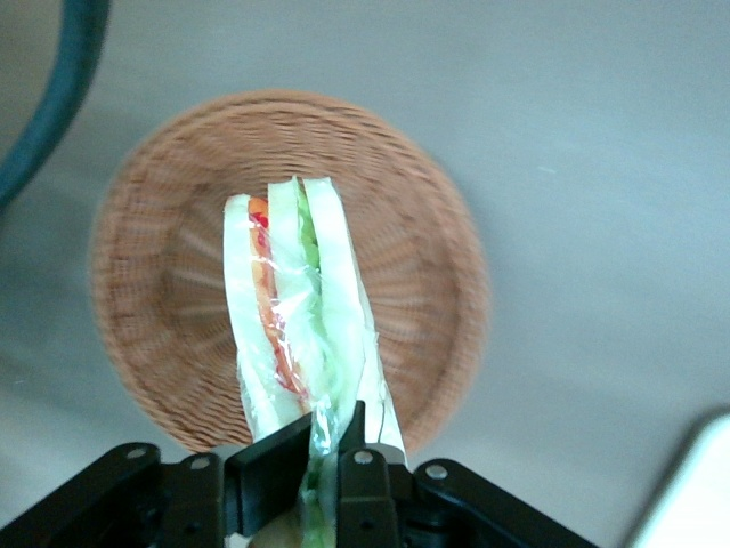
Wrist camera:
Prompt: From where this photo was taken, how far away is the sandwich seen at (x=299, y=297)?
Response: Around 15.4 cm.

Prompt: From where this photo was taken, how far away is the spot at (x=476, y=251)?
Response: Around 29.0 cm.

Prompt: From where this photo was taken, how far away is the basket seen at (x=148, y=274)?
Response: Around 35.9 cm.

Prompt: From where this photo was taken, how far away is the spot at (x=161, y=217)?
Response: Around 34.6 cm.

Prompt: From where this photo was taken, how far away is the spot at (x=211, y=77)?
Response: Around 34.4 cm.

